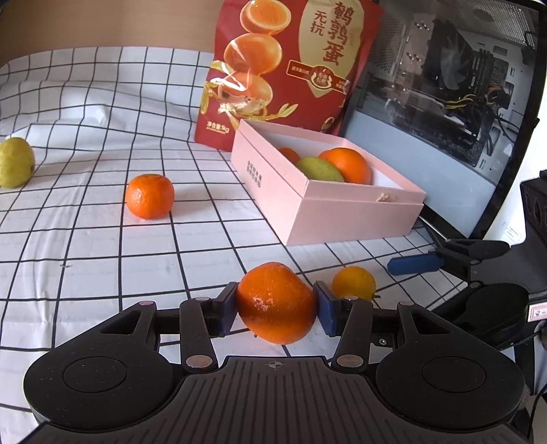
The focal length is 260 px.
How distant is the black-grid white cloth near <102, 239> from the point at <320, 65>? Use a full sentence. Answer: The point at <320, 65> and the black-grid white cloth near <102, 239> sit about 38.3 centimeters from each other.
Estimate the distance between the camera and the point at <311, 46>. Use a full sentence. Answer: The z-distance from the camera to the point at <311, 46> is 32.6 centimeters.
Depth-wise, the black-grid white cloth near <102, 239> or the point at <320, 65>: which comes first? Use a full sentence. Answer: Depth-wise, of the black-grid white cloth near <102, 239> and the point at <320, 65>, the nearer is the black-grid white cloth near <102, 239>.
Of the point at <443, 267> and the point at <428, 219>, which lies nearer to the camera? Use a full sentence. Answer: For the point at <443, 267> versus the point at <428, 219>, closer to the camera is the point at <443, 267>.
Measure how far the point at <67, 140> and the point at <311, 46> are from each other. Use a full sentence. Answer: The Euclidean distance from the point at <67, 140> to the point at <311, 46> measures 39.5 centimeters.
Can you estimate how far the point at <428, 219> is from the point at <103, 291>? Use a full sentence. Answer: Measured point to point, the point at <103, 291> and the point at <428, 219> are 38.6 centimeters apart.
